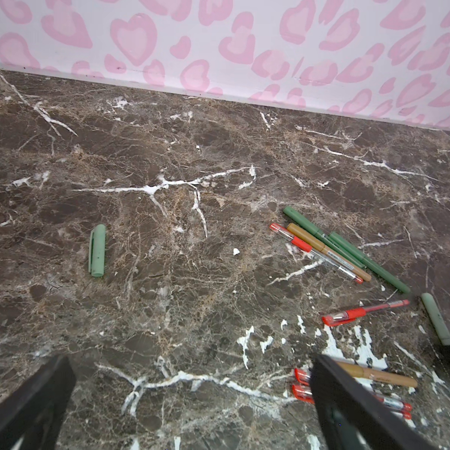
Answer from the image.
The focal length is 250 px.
[request] How far should I advance the hand so its fingertips are level with the loose pale green cap, in centimeters? Roughly is fine. Tell me briefly.
[reply] Close to 18cm.
